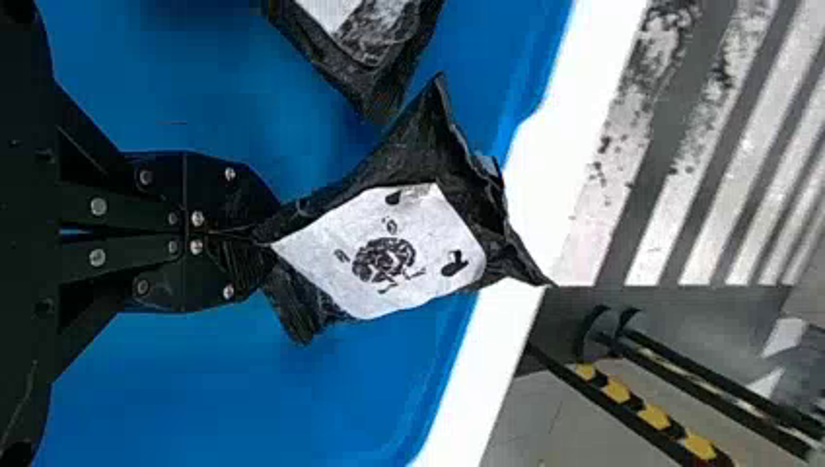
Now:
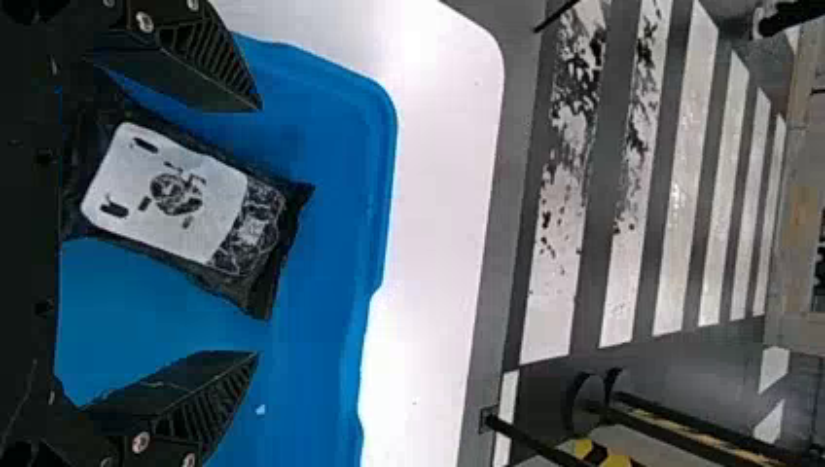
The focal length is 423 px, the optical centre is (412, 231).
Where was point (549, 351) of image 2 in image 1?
[575, 279]
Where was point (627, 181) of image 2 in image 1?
[699, 118]
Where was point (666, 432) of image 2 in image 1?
[668, 373]
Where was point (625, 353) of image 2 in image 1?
[647, 295]
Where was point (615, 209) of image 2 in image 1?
[679, 147]
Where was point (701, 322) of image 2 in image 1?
[730, 280]
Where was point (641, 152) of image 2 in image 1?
[724, 88]
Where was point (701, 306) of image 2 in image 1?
[734, 265]
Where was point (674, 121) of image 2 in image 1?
[771, 57]
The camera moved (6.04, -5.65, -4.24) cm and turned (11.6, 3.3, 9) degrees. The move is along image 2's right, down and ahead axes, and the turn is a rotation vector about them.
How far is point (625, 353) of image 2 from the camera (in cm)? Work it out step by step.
In image 1: (647, 295)
Lens distortion: small
Without the rotation = (647, 295) rotated by (-11.6, -3.3, -9) degrees = (639, 346)
Shift in x = 639 - 625 = 14 px
Pixels from centre = 639 - 412 = 227 px
Depth = (focal length * move right - pixels from centre * move ahead) / shift = (423 * 6.04 - 227 * (-4.24)) / 14 = (2554.92 - (-962.48)) / 14 = 3517.4 / 14 = 251.2 cm
